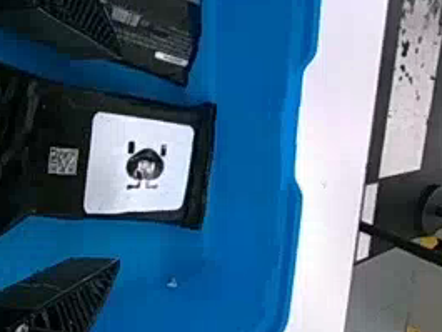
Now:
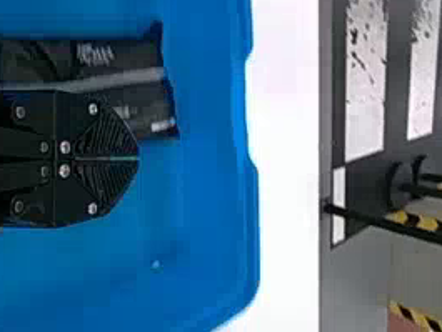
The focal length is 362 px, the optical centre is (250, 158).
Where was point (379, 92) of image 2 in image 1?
[424, 109]
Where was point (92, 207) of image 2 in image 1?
moved
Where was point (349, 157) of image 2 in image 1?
[383, 173]
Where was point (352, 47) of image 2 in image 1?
[402, 59]
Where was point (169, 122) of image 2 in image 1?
moved
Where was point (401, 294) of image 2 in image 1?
[420, 321]
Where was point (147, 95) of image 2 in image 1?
moved
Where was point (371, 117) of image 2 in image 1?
[412, 134]
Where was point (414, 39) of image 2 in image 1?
out of view
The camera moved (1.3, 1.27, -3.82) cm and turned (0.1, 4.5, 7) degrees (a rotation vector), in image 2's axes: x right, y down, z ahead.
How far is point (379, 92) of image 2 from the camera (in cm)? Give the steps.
Match in image 1: (424, 109)
Lens distortion: small
With the camera's turn undone = (424, 109) rotated by (-0.1, -4.5, -7) degrees = (383, 93)
Shift in x = 383 - 379 = 4 px, too small to triangulate
Depth by eye ≈ 204.6 cm
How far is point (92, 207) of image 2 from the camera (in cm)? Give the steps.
Match in image 1: it moved, so can't triangulate
Depth by eye ≈ 16.9 cm
